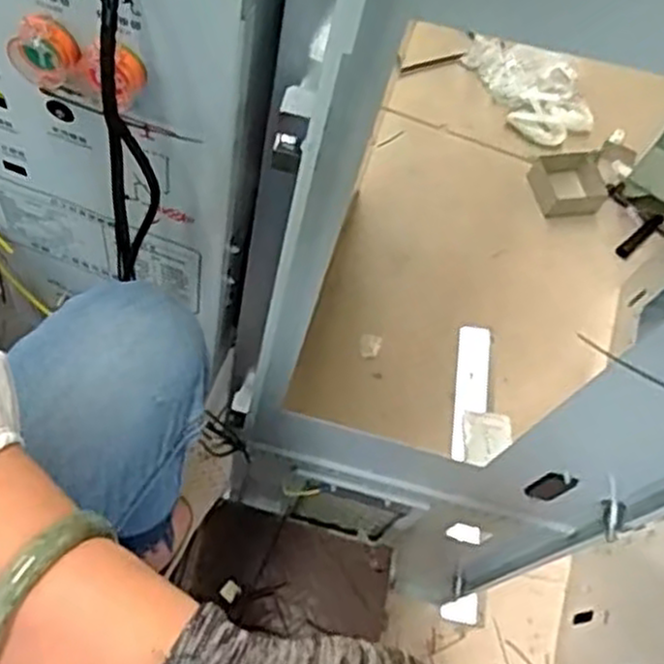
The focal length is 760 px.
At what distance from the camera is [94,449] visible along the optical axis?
48.5cm

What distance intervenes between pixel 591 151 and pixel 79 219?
188.2cm

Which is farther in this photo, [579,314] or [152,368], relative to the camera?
[579,314]

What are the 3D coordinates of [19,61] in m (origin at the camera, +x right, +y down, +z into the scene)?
(-0.204, -0.177, 0.457)

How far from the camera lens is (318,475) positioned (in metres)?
1.116

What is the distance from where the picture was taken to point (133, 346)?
0.490 m

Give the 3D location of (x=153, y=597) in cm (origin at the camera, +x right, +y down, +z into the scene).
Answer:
(-6.5, 9.4, 27.9)

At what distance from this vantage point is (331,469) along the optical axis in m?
1.094

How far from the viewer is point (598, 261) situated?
6.853 feet

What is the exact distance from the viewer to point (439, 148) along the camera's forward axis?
203.2 centimetres

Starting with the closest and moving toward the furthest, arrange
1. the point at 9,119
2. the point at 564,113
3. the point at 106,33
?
1. the point at 106,33
2. the point at 9,119
3. the point at 564,113

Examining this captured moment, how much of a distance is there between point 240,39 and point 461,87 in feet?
6.500

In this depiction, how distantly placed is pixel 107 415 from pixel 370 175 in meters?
1.630

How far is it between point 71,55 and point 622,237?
1.933 metres

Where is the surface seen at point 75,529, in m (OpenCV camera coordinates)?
(-0.098, 0.075, 0.290)

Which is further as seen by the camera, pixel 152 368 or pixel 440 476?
pixel 440 476

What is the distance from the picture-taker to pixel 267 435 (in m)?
1.023

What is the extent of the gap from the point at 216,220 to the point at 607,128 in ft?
6.579

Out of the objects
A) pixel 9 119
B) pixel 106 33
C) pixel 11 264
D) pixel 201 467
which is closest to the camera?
pixel 106 33

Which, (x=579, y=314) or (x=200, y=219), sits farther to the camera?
(x=579, y=314)

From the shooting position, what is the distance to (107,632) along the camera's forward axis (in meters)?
0.272

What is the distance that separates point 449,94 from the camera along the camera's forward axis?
2.238 metres

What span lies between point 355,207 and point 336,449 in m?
1.077
